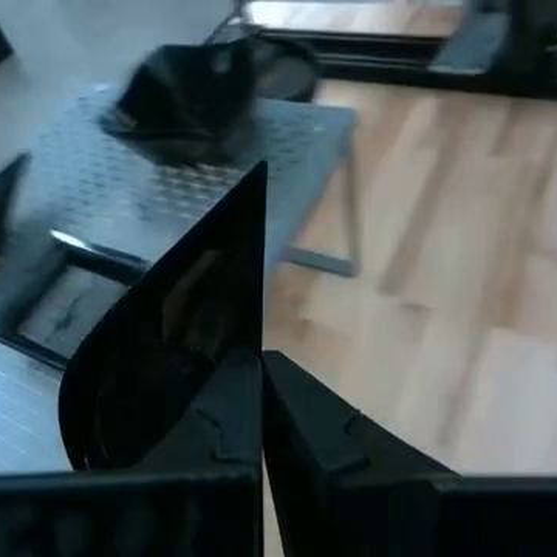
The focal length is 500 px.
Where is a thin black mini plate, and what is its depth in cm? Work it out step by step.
Location: (85, 273)
Edge pixels: (26, 354), (102, 246)
Size in pixels = √((102 - 26)² + (354 - 246)²) = 132 px
Real size ≈ 7.1 cm
Depth = focal length × real size / size in pixels = 500 × 7.1 / 132 = 26.9 cm
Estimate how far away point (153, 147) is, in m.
0.298
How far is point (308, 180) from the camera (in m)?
0.293
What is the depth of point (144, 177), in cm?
31.7
